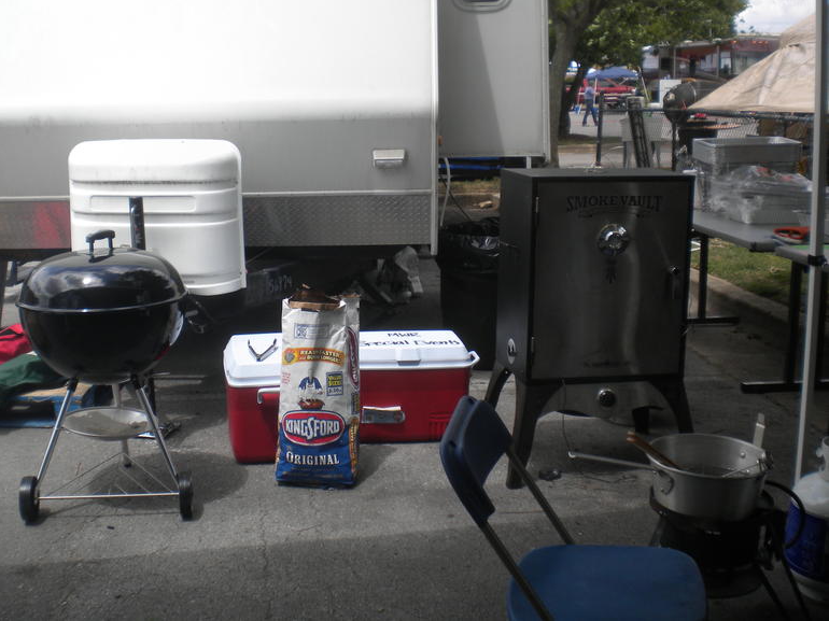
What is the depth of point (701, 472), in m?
2.538
